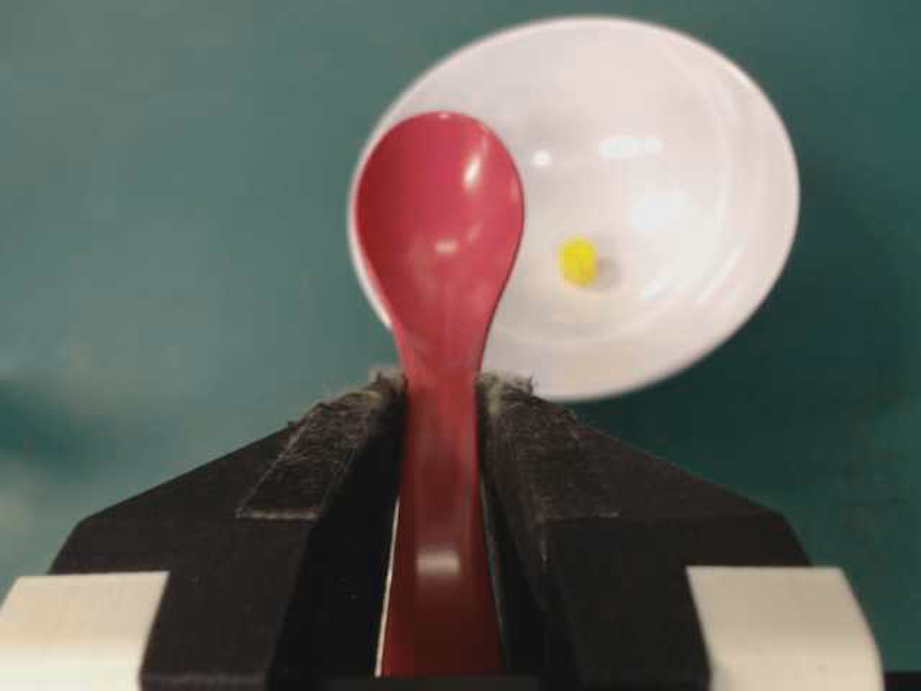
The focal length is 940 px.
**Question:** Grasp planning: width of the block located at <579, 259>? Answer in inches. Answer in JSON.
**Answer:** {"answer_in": 0.6}

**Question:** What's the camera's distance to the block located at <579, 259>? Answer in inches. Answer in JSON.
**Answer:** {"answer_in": 13.8}

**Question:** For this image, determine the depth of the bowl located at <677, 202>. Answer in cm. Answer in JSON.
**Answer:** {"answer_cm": 36.2}

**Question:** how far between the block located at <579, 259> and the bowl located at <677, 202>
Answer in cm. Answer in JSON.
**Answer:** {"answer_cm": 4.7}

